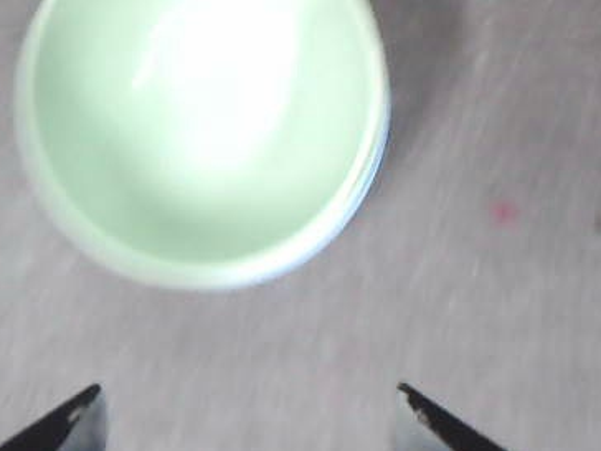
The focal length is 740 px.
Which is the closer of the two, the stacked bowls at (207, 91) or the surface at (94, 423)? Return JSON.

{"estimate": "surface at (94, 423)"}

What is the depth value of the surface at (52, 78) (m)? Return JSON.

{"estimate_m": 0.287}

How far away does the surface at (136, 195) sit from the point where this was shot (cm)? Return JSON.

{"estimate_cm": 31.6}

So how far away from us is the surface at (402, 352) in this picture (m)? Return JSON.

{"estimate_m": 0.327}

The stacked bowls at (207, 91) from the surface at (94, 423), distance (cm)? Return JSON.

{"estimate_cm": 23.6}

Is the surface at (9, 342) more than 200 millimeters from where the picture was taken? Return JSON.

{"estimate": true}

